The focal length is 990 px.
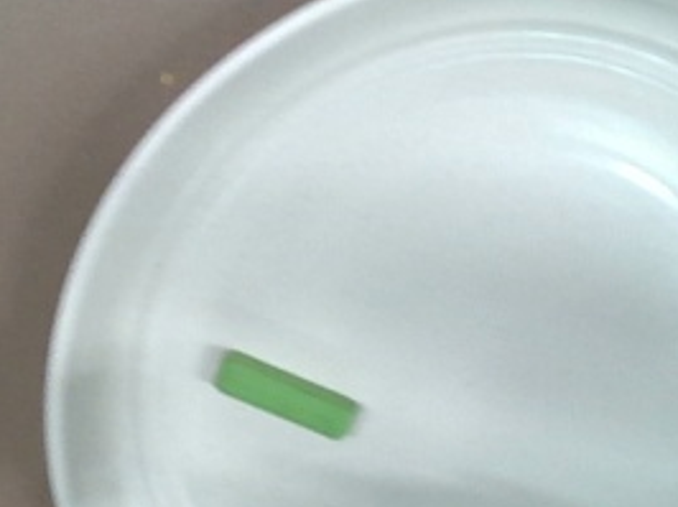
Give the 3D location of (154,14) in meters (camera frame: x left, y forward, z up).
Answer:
(0.040, 0.210, 0.051)

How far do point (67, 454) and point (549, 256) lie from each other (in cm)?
11.2

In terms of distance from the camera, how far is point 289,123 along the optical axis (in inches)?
8.12

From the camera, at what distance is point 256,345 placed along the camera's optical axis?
22.3 centimetres

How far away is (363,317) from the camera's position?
8.78 inches

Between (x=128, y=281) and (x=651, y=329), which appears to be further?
(x=651, y=329)

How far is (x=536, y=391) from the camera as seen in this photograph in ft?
0.751

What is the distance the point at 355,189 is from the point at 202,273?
0.125 ft

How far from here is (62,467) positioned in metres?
0.203

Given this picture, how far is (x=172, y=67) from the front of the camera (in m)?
0.213

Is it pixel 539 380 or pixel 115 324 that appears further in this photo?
pixel 539 380

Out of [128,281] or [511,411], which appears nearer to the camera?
[128,281]

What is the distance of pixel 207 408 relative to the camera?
226 mm

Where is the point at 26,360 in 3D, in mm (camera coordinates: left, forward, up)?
(73, 229, -25)

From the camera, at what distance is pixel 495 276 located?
0.728 ft

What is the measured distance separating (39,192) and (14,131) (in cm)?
1.4

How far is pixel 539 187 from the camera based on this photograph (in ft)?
0.712

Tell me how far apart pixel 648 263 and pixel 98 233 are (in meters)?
0.120

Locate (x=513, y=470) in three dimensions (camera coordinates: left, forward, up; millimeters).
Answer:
(-41, 234, -51)

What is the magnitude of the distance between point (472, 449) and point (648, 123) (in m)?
0.084

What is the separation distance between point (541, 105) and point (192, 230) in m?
0.079
